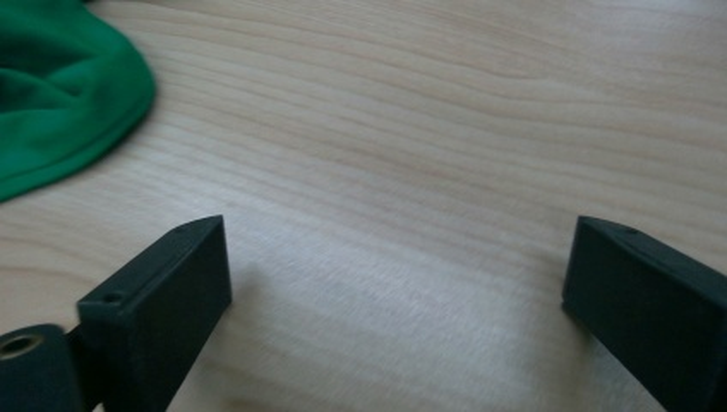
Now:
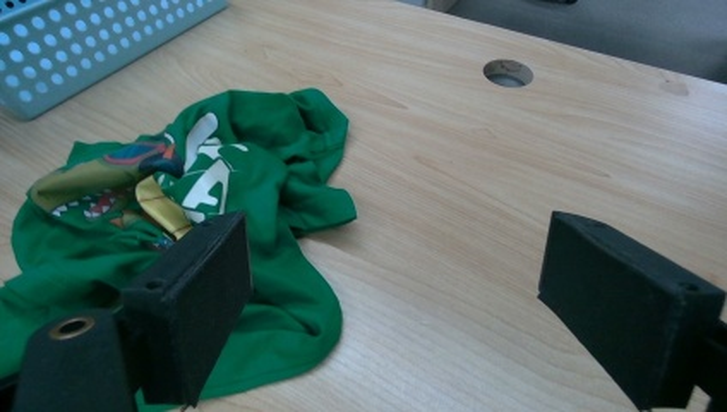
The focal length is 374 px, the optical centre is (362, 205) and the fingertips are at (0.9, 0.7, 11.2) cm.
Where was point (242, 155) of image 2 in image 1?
out of view
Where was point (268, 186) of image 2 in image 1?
out of view
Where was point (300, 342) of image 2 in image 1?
[66, 116]
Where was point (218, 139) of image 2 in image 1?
out of view
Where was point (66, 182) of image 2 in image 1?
out of view
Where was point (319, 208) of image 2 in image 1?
out of view
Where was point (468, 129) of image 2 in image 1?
out of view
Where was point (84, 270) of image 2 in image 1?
out of view
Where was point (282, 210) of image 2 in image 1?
out of view
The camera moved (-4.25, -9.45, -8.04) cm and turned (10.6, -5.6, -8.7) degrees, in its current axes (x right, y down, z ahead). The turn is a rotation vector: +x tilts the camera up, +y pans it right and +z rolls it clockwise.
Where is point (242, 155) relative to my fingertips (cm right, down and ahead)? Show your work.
In image 1: out of view, so can't triangulate
Depth ≈ 23.5 cm
Right of the camera = (x - centre x) · depth / focal length = (242 - 362) · 23.5 / 374 = -7.5 cm
Down from the camera = (y - centre y) · depth / focal length = (155 - 205) · 23.5 / 374 = -3.1 cm
Offset = (right, down, depth) - fingertips = (-7.5, -3.1, 23.5) - (0.9, 0.7, 11.2) = (-8.4, -3.8, 12.3) cm
Is that point where the fingertips would close? no
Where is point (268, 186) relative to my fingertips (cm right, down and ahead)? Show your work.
In image 1: out of view, so can't triangulate
Depth ≈ 23.3 cm
Right of the camera = (x - centre x) · depth / focal length = (268 - 362) · 23.3 / 374 = -5.9 cm
Down from the camera = (y - centre y) · depth / focal length = (186 - 205) · 23.3 / 374 = -1.2 cm
Offset = (right, down, depth) - fingertips = (-5.9, -1.2, 23.3) - (0.9, 0.7, 11.2) = (-6.8, -1.9, 12.1) cm
Is that point where the fingertips would close? no
